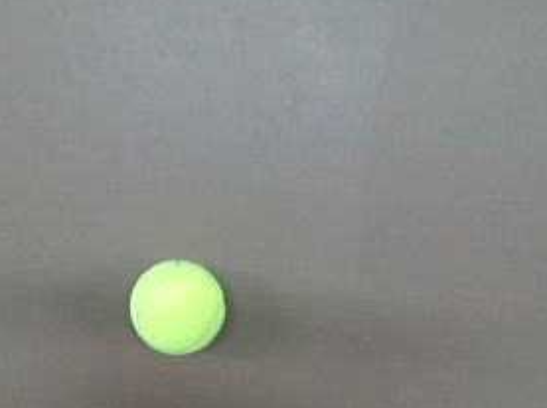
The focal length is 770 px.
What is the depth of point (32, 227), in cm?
55.9
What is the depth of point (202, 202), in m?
0.552
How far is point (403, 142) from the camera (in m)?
0.540
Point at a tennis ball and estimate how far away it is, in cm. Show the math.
Position in the image: (174, 298)
Edge pixels: (131, 307), (224, 307)
Size in pixels = 224 − 131 = 93 px
True size ≈ 6.3 cm
Depth = focal length × true size / size in pixels = 770 × 6.3 / 93 = 52.2 cm
